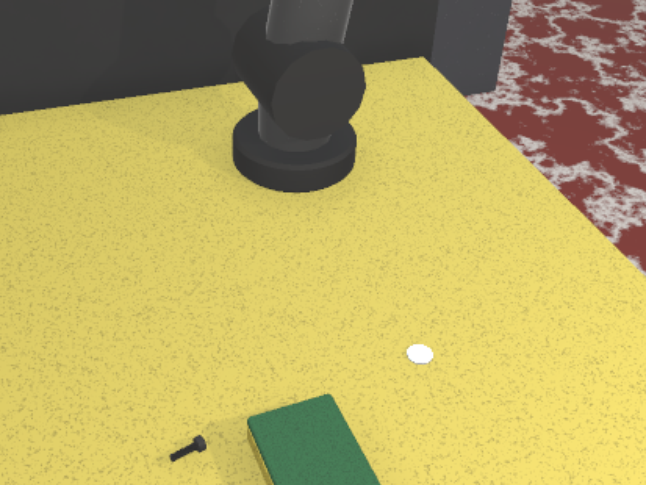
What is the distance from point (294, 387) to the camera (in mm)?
682

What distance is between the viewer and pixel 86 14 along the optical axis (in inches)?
36.78

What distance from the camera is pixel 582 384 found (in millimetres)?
701

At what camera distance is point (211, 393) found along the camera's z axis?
0.673 metres

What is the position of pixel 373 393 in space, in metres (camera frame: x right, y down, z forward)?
(0.039, 0.118, 0.681)

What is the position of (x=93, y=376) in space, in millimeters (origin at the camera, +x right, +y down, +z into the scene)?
(-181, 105, 679)

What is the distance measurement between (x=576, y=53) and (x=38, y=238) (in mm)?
2319

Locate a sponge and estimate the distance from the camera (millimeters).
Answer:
[316, 474], 592 millimeters

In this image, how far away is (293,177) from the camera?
866mm

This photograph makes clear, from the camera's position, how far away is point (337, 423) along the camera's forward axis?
0.626 meters

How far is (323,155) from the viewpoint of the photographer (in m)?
0.876

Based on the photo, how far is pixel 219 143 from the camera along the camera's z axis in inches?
37.35
